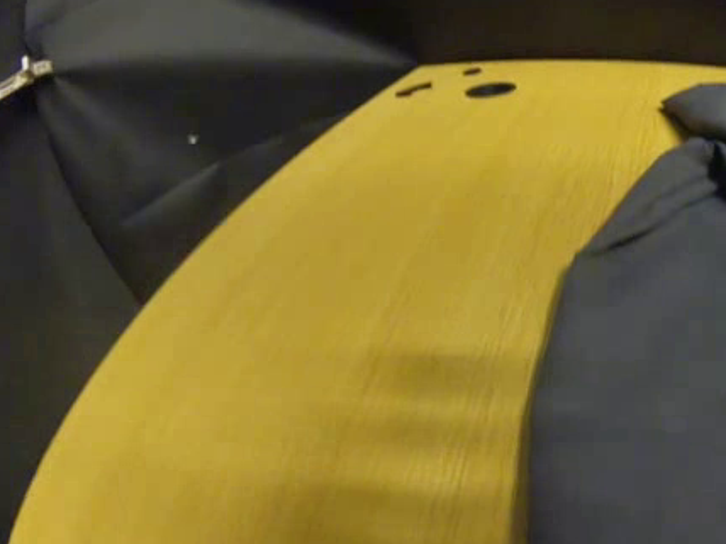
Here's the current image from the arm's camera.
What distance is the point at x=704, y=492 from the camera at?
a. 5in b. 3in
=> a.
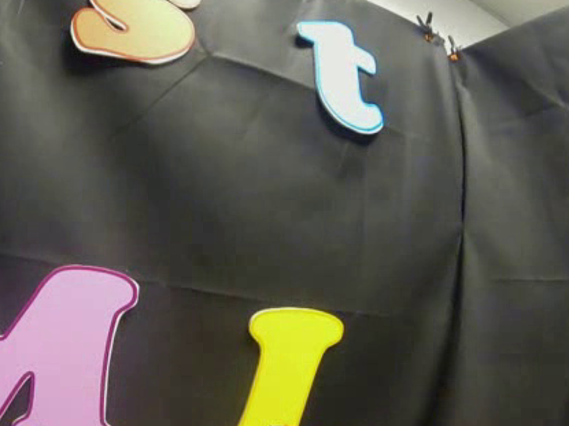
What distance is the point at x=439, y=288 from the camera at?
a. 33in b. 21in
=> a.
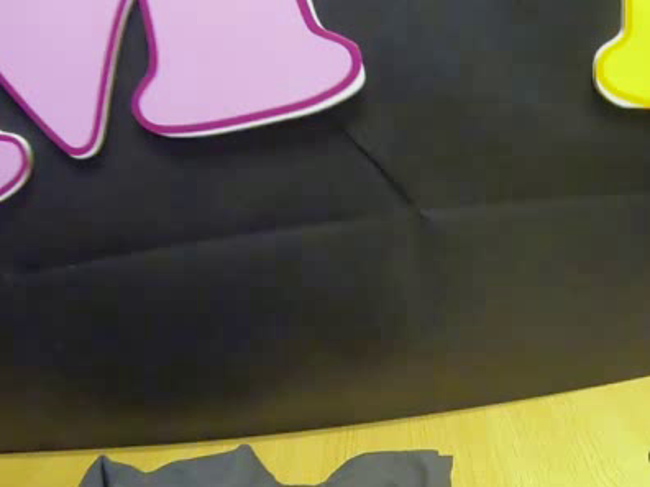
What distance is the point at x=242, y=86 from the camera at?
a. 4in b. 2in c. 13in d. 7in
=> c.
